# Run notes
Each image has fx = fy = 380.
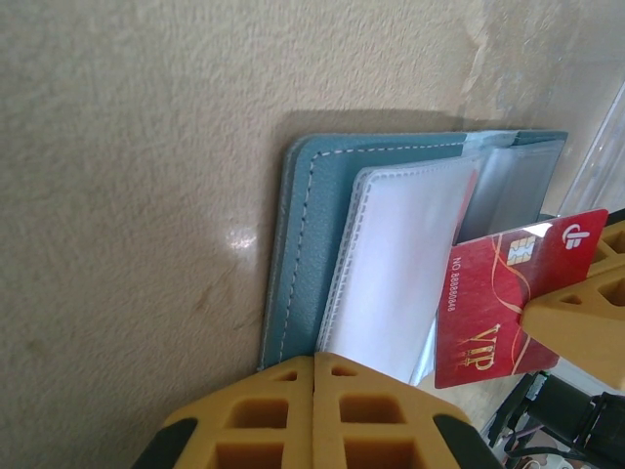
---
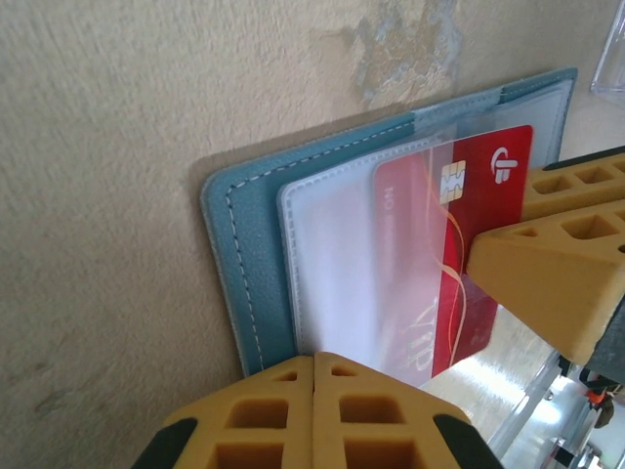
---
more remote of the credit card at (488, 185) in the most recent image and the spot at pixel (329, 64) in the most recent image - The credit card at (488, 185) in the most recent image.
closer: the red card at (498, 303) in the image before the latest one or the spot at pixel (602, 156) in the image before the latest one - The red card at (498, 303) in the image before the latest one.
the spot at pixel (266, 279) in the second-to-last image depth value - 3.1 inches.
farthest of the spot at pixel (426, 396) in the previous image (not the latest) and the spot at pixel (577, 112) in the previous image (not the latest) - The spot at pixel (577, 112) in the previous image (not the latest).
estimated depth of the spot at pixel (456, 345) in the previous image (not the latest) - 5.8 inches.
